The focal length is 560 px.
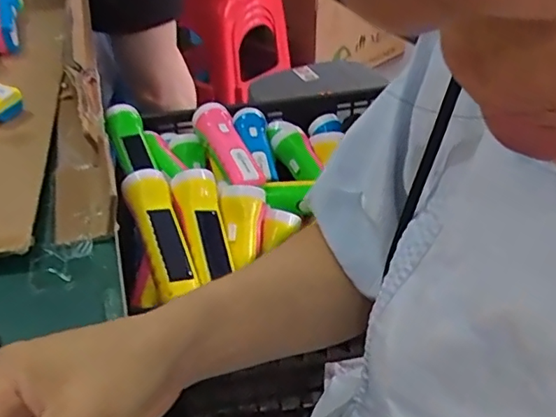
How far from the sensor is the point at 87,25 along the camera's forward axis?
0.865 metres

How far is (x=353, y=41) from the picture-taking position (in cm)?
217.0

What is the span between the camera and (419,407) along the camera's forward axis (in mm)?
232

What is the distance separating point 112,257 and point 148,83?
86.0 cm

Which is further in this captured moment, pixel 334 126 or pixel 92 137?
pixel 334 126

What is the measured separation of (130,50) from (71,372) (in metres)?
1.075

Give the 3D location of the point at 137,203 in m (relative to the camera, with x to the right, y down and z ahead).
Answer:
(-0.156, -0.006, 0.619)

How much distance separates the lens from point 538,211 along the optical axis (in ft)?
0.558

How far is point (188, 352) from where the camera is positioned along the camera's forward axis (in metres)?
0.277

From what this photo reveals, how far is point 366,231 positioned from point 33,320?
10.88 inches

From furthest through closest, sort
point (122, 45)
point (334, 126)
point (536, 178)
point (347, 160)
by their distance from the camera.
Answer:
point (122, 45) → point (334, 126) → point (347, 160) → point (536, 178)

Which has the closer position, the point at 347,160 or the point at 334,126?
the point at 347,160

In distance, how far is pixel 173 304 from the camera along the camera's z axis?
302 millimetres

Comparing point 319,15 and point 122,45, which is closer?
point 122,45

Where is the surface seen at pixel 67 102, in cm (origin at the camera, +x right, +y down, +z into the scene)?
(-26.1, -13.1, 69.0)

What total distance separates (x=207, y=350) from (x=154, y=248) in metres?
0.322

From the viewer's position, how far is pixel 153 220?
23.73 inches

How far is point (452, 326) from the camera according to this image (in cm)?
20.5

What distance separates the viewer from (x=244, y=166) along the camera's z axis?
2.224 ft

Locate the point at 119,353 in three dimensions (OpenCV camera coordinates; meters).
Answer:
(-0.074, 0.068, 0.261)

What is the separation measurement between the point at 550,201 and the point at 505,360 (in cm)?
5.5

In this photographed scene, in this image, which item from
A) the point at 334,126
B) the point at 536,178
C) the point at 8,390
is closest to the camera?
the point at 536,178

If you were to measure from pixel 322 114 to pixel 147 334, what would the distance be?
2.098ft
